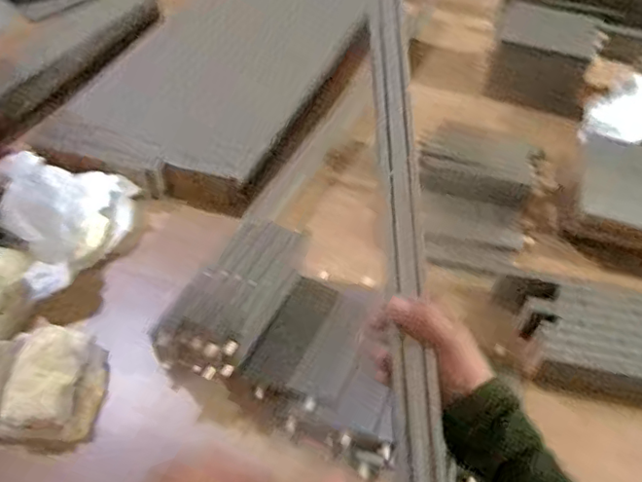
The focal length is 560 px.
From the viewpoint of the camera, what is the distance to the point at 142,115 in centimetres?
84.3

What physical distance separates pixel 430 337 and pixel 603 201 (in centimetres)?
61.9

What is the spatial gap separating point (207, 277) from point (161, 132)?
0.340 metres

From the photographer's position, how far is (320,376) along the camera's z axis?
61.9 centimetres

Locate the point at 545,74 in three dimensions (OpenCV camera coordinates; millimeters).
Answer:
(383, -283, 949)

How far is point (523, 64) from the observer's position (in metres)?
0.960

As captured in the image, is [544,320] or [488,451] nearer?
[488,451]

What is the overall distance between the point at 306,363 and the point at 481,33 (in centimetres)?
76.8

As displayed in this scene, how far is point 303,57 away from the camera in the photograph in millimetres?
942

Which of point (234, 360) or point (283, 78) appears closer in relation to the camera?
point (234, 360)

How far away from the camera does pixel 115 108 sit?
83.5 centimetres

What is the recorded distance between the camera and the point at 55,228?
0.684 meters

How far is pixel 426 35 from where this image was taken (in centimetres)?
107.0

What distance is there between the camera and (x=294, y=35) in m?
0.939

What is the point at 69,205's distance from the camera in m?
0.683

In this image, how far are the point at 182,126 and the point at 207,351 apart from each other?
16.20 inches

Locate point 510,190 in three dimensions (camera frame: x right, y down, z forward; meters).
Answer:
(0.273, -0.073, 0.801)

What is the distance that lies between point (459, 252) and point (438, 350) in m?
0.397

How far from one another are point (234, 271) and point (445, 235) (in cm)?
32.7

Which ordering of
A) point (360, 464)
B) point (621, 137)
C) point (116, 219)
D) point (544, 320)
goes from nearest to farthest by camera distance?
point (360, 464), point (544, 320), point (116, 219), point (621, 137)

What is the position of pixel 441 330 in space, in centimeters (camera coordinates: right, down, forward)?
(8.6, 6.4, 39.6)

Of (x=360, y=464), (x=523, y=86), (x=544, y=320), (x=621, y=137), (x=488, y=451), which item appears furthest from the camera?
(x=523, y=86)

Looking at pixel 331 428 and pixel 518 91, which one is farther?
pixel 518 91
